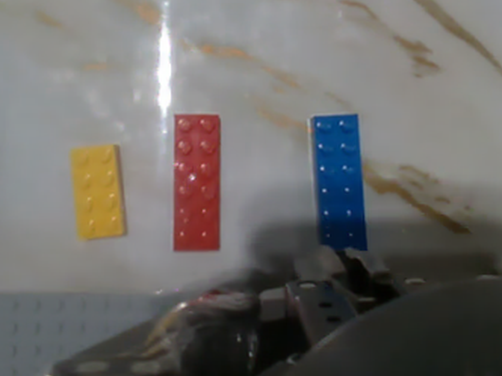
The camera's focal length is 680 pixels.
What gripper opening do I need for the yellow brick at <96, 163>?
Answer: 1.7cm.
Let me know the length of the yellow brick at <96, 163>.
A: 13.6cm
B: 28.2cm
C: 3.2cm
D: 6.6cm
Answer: C
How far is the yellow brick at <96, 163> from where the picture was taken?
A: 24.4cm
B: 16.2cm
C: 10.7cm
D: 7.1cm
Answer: A
